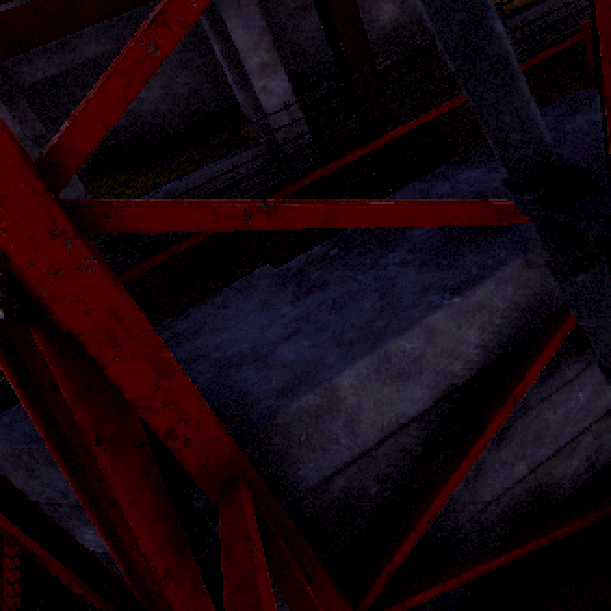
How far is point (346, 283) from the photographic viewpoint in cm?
327

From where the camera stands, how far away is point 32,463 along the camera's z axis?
3.32 m

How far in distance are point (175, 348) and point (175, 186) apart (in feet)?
25.4

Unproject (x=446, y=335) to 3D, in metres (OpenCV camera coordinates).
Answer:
(0.70, 0.15, 2.83)

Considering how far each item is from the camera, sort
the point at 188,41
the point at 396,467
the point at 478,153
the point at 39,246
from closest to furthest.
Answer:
the point at 39,246, the point at 396,467, the point at 478,153, the point at 188,41

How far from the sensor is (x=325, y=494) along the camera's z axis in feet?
9.65

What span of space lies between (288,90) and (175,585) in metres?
8.98

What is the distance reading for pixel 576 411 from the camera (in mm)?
3516

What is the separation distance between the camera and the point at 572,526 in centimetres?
362

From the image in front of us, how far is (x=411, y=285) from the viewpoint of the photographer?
119 inches

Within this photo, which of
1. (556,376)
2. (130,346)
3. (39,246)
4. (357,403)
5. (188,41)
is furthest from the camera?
(188,41)

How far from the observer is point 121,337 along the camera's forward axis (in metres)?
1.96

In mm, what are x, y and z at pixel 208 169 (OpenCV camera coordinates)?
(-1570, -2337, 10795)

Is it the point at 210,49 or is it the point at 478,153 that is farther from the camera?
the point at 210,49

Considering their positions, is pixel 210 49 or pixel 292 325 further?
pixel 210 49

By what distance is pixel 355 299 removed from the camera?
122 inches

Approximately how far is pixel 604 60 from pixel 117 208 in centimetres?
207

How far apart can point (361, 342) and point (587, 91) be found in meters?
2.79

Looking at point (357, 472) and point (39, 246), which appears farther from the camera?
point (357, 472)

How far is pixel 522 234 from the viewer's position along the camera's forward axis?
297 centimetres

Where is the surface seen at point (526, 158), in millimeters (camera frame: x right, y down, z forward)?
(187, -124, 477)

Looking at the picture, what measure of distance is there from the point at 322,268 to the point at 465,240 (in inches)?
33.6

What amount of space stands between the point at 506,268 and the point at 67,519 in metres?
2.85
